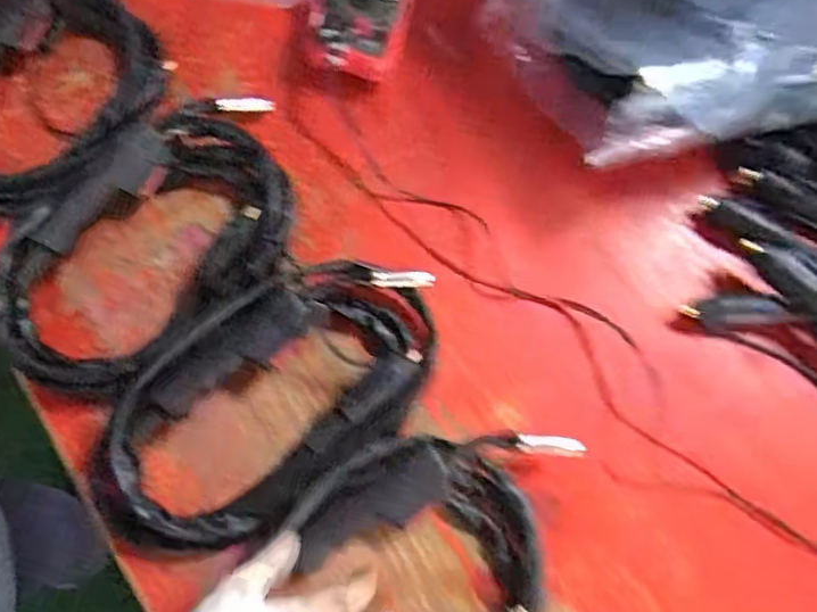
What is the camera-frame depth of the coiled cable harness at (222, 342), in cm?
64.0
